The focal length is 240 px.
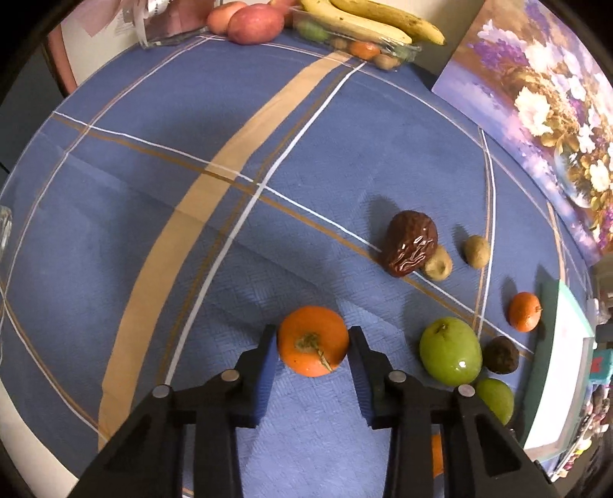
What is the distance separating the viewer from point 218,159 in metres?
0.15

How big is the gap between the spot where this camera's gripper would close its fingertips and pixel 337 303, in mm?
25

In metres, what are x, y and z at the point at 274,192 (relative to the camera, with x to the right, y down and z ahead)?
(-0.024, -0.052, 0.152)

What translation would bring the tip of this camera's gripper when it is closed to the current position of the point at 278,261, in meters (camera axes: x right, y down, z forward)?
(-0.018, -0.039, 0.011)

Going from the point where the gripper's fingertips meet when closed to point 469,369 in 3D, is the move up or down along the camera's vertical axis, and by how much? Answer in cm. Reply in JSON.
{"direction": "down", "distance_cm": 2.9}

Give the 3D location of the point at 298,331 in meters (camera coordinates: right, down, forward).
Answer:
(-0.005, 0.027, 0.100)

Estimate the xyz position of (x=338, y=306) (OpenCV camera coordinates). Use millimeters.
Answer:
(18, 23, 141)

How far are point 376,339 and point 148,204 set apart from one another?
7.17 inches

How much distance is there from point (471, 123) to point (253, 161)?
1.045 ft

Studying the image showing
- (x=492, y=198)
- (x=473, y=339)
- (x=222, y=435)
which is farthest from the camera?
(x=492, y=198)

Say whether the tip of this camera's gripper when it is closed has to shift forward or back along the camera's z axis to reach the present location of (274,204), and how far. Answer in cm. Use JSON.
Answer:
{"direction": "forward", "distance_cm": 1.9}

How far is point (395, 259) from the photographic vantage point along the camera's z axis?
13.5 centimetres

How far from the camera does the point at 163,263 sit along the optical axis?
0.13 m

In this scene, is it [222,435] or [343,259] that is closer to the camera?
[222,435]

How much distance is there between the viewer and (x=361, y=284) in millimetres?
147

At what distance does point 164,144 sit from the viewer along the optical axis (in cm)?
14.8

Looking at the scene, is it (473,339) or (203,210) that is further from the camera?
(203,210)

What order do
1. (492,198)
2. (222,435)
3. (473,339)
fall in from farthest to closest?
1. (492,198)
2. (473,339)
3. (222,435)

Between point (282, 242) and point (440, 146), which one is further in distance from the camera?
point (440, 146)

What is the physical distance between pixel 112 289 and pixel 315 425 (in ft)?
0.52

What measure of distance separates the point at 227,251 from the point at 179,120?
140mm

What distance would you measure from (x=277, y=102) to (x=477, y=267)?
22.4cm

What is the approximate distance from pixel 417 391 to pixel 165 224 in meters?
0.17

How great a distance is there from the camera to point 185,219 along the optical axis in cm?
13.8

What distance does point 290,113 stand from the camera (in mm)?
173

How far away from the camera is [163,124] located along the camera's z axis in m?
0.15

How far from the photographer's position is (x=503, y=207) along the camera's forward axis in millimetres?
197
